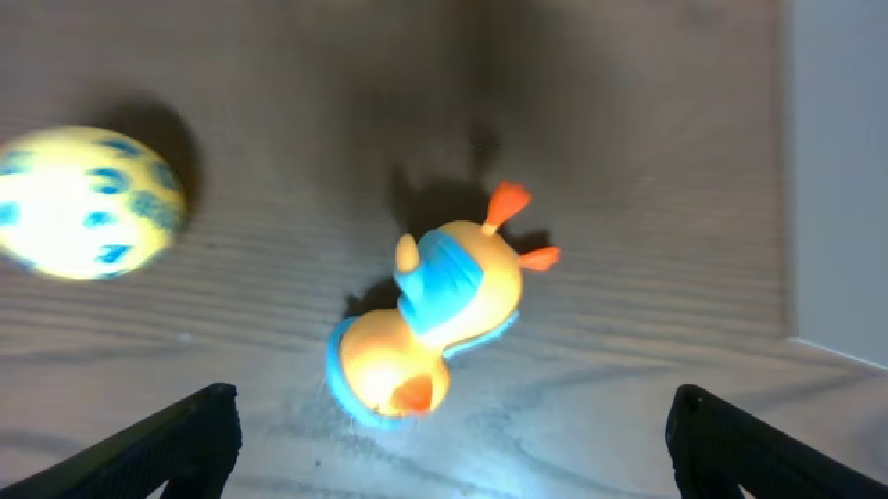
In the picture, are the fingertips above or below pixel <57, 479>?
above
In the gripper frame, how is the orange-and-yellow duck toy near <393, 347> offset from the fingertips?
22 mm to the left, 46 mm down, 80 mm forward
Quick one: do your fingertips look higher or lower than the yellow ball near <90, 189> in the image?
lower
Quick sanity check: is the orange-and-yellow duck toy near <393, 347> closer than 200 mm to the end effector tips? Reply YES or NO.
YES
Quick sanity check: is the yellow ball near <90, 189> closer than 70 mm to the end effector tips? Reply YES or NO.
NO
